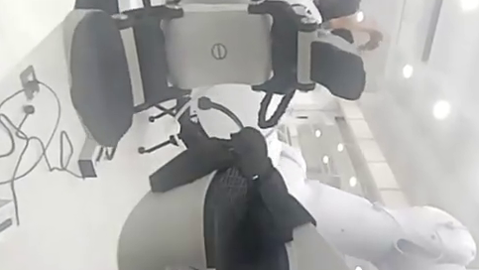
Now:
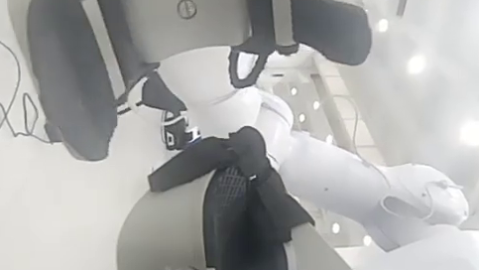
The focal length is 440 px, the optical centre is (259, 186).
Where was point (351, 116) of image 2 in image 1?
[375, 159]
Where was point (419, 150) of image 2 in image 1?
[443, 193]
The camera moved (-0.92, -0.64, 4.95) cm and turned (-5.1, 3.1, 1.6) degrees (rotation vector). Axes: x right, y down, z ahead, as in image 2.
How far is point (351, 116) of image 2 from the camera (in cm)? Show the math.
Match in image 1: (375, 159)
Lens distortion: small
Without the rotation = (375, 159) rotated by (5.1, -3.1, -1.6) degrees = (350, 117)
Shift in x = 350 - 351 = -1 px, too small to triangulate
Depth ≈ 638.9 cm
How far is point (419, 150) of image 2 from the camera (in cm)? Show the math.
Match in image 1: (443, 193)
Lens distortion: small
Without the rotation = (443, 193) rotated by (5.1, -3.1, -1.6) degrees = (416, 149)
Shift in x = 416 - 419 = -3 px, too small to triangulate
Depth ≈ 594.6 cm
